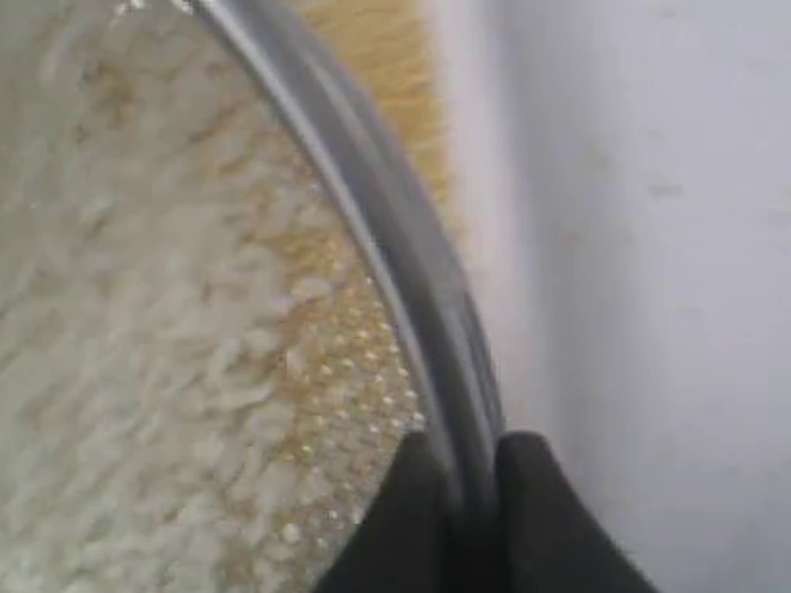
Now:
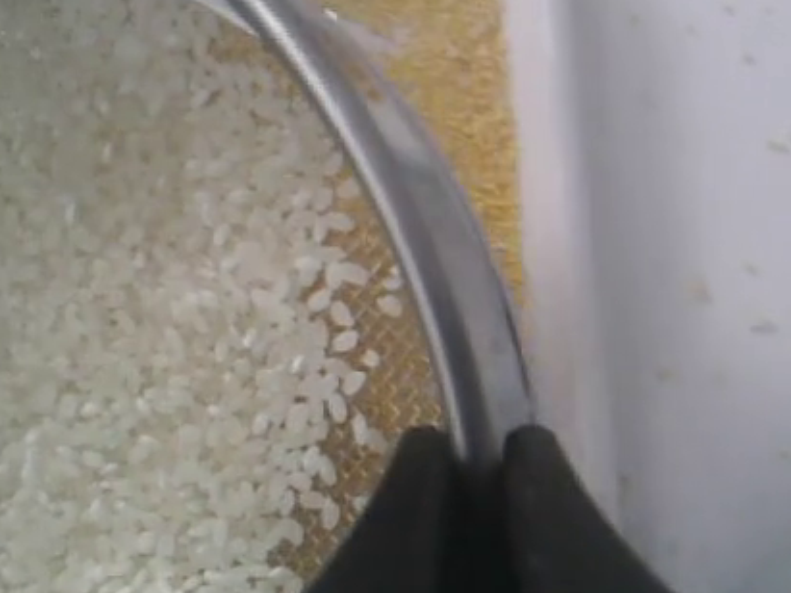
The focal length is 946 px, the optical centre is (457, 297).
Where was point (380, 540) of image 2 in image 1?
on the gripper
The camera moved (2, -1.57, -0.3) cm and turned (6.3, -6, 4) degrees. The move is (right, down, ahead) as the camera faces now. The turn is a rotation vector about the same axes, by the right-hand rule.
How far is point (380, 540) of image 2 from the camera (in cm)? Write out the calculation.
Match in image 1: it moves with the camera, so can't triangulate
Depth by eye ≈ 9.1 cm
